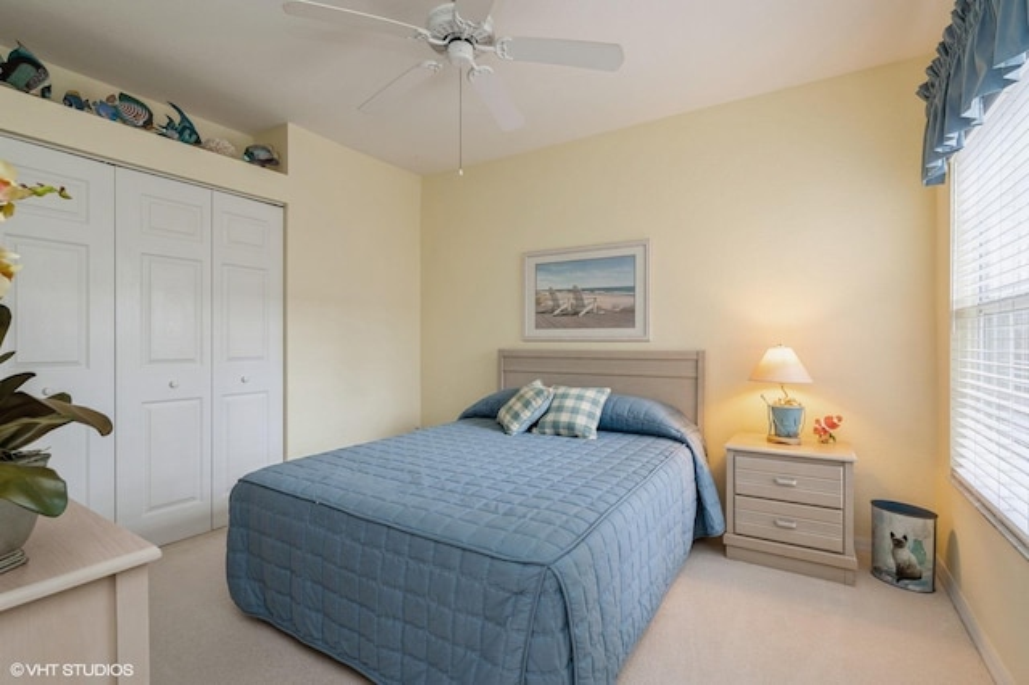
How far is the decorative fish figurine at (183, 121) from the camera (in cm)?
282.0
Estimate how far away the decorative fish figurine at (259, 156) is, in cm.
317.4
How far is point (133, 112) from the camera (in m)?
2.629
